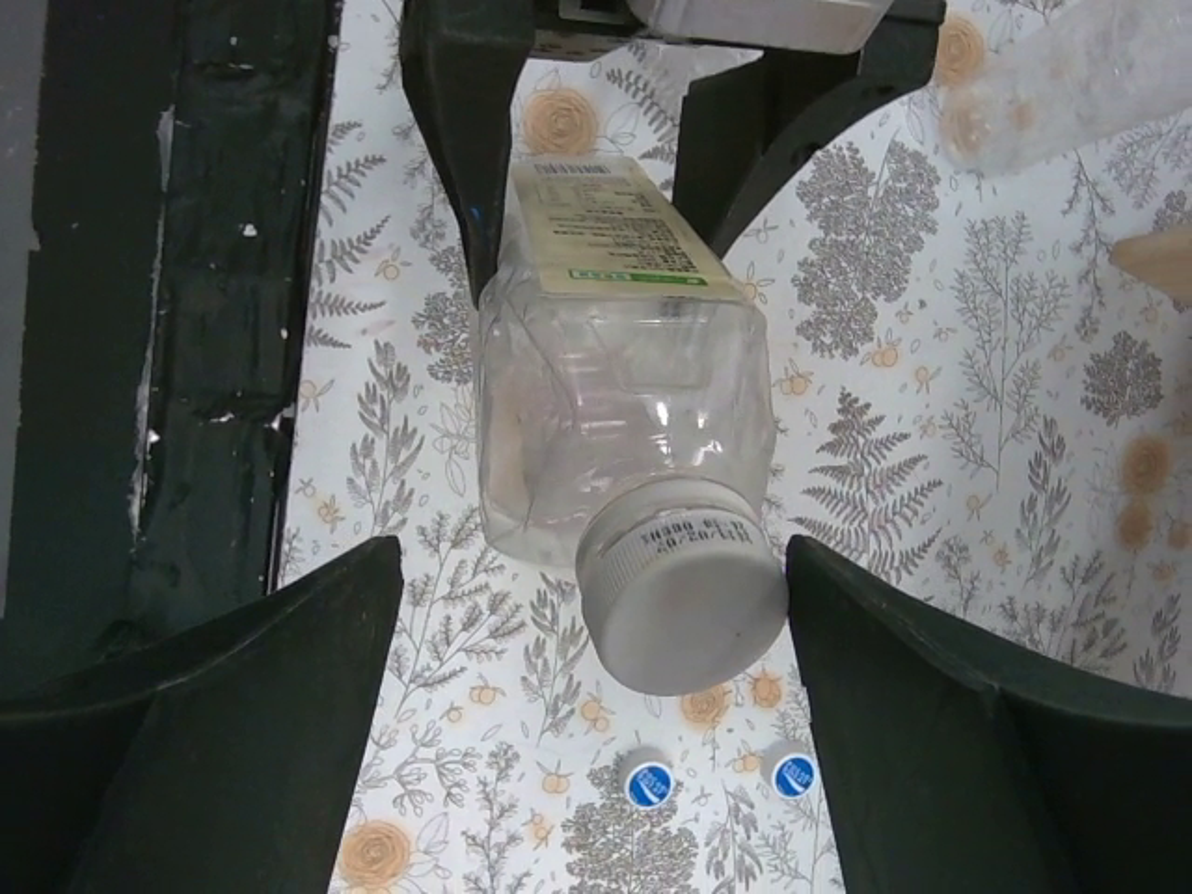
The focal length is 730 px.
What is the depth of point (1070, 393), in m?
0.456
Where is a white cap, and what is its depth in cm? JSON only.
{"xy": [684, 596], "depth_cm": 13.7}
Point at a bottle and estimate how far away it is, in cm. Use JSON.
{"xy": [626, 414], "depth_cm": 17.0}
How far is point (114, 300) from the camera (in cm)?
34.9
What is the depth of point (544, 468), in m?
0.176
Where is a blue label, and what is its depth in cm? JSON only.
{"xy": [796, 772], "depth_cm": 42.9}
